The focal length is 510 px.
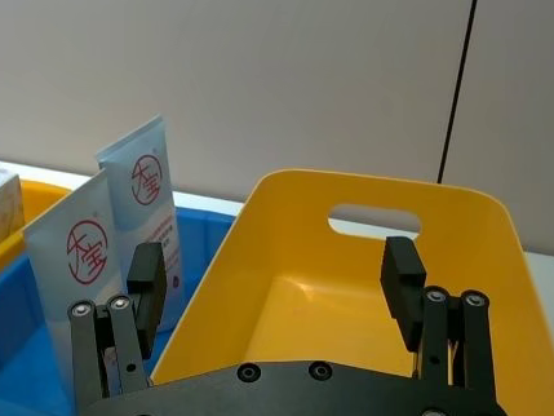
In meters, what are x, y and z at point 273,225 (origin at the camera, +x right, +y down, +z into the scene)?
(-0.004, 0.016, 0.471)

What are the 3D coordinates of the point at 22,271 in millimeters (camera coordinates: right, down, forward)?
(-210, 53, 409)

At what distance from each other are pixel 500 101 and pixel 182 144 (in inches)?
14.35

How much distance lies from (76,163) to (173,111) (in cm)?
19.0

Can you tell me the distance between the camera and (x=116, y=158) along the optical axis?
13.57 inches

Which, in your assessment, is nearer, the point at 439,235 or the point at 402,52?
the point at 439,235

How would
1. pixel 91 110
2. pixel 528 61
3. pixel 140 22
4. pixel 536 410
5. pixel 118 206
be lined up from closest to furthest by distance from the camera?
1. pixel 536 410
2. pixel 118 206
3. pixel 528 61
4. pixel 140 22
5. pixel 91 110

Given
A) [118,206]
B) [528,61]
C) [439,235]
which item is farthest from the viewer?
[528,61]

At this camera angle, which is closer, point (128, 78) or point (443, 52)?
point (443, 52)

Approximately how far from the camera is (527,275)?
11.96 inches

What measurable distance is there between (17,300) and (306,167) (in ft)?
1.12

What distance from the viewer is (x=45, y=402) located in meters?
0.39

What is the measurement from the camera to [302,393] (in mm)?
118

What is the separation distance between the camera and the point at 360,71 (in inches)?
20.77

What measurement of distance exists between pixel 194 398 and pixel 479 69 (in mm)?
468

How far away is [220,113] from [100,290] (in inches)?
12.75

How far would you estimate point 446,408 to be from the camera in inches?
4.52

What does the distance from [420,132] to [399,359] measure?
0.24m

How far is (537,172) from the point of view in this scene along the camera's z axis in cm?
53.0

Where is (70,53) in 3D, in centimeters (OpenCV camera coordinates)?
(-25.6, -19.1, 61.3)

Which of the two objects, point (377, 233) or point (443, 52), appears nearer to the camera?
point (443, 52)

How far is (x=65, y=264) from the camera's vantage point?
0.949 ft

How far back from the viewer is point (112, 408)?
115 mm
